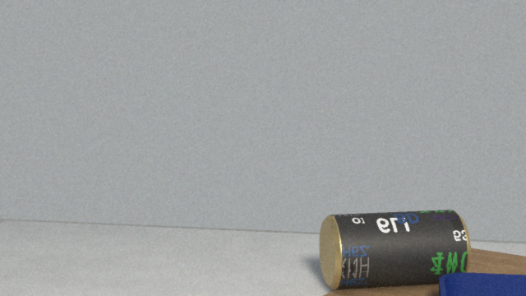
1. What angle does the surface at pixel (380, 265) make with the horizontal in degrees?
81°
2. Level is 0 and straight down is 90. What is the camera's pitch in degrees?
7°
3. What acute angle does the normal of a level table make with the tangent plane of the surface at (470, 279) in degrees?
0°
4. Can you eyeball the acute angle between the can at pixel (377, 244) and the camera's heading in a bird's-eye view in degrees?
80°
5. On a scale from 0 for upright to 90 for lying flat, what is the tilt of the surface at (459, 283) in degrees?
0°
